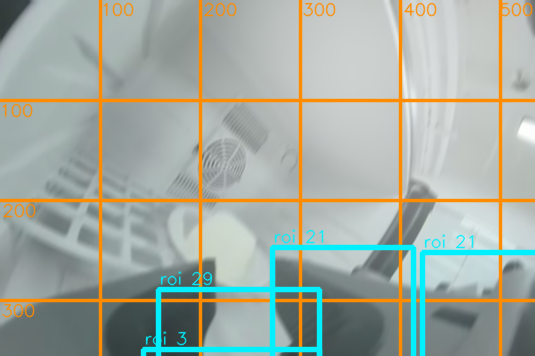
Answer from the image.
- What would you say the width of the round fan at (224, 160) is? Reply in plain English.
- Around 77 mm across.
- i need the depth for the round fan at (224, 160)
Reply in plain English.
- Depth: 286 mm.
